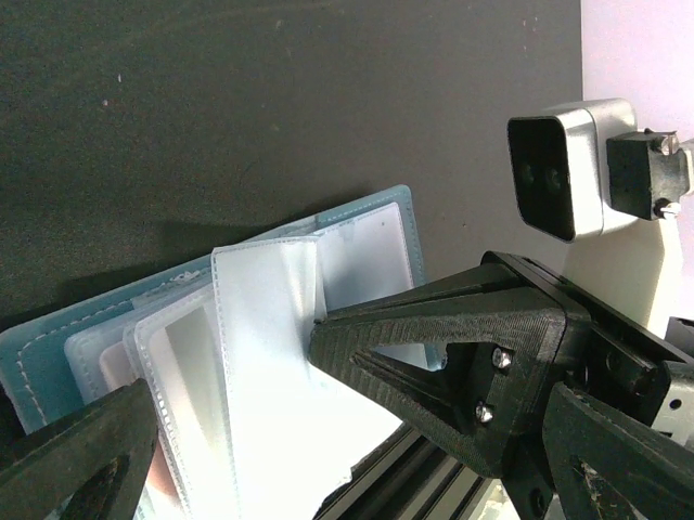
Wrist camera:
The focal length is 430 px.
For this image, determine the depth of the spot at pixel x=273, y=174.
14.8 cm.
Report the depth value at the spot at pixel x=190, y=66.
12.2 cm.
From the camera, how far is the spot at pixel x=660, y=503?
6.1 cm.
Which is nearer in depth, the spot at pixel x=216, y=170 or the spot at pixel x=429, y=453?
The spot at pixel x=216, y=170.
